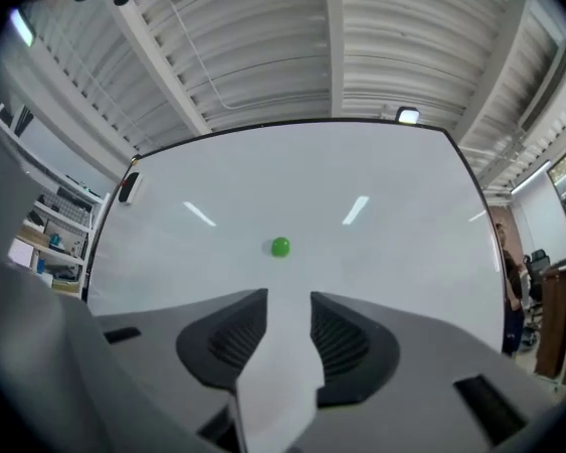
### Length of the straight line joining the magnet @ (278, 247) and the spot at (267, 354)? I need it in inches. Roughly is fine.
I get 7 in.

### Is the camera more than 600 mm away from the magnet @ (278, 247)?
No.

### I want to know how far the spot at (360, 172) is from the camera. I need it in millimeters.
Somewhere near 276 mm.

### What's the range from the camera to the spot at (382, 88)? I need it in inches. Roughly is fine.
It's roughly 39 in from the lens.

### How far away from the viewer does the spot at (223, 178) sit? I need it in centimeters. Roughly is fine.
The depth is 33 cm.

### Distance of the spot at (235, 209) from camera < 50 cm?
Yes.

